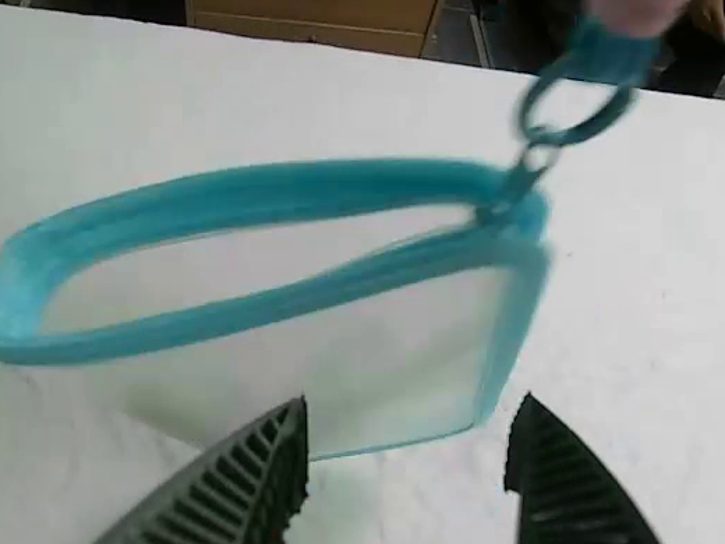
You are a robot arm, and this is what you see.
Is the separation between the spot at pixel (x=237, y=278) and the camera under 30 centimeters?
No

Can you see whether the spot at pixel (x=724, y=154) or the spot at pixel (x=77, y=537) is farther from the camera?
The spot at pixel (x=724, y=154)

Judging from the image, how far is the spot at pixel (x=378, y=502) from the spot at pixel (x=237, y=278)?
About 14.1 centimeters

